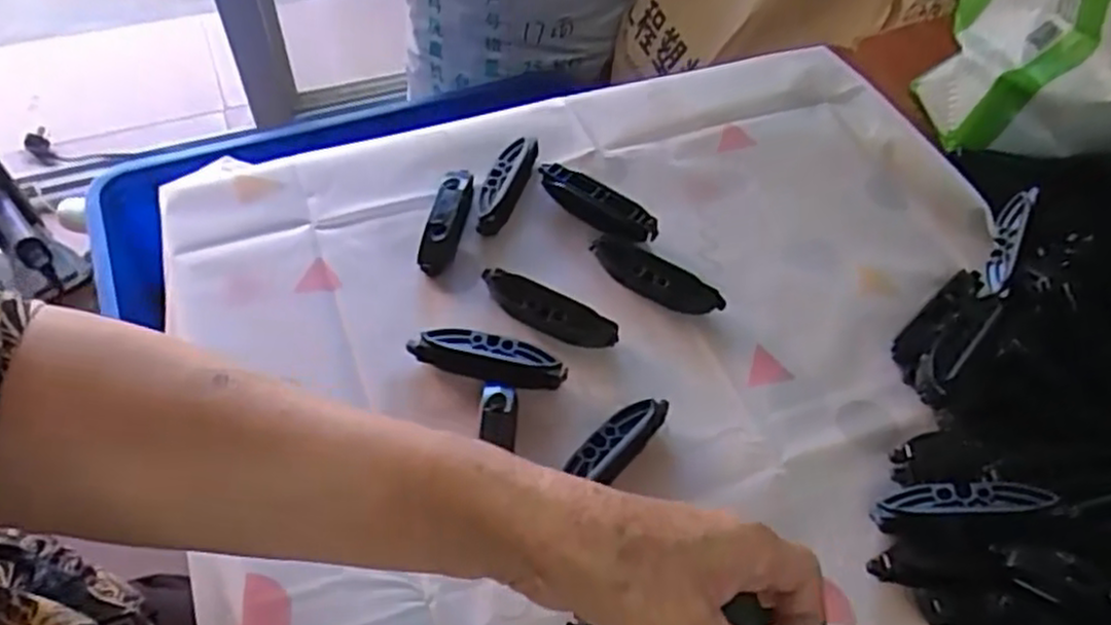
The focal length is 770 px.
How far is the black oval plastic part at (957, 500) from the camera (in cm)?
35.6
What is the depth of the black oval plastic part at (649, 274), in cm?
44.1
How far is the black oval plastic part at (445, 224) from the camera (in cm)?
45.7
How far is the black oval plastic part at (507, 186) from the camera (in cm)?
47.5
